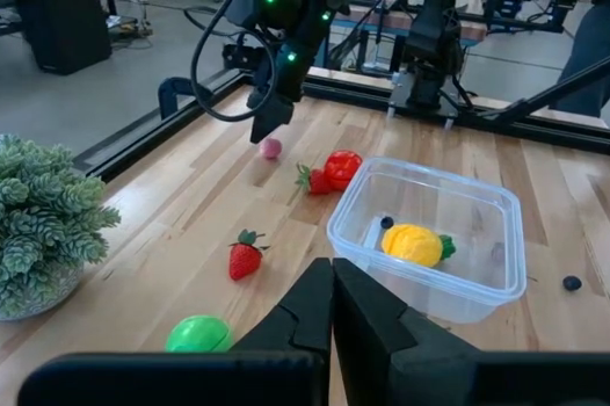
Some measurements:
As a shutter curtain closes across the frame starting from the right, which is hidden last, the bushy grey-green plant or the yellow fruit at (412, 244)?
The bushy grey-green plant

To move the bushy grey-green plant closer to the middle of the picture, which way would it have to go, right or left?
Right

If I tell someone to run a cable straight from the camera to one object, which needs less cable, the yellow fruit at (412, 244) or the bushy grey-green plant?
The bushy grey-green plant

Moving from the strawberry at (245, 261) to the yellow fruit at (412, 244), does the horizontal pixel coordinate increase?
Yes

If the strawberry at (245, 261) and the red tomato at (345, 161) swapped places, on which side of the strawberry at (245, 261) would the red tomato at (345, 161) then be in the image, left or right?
Left

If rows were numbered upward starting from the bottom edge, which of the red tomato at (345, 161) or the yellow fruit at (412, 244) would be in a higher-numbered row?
The red tomato

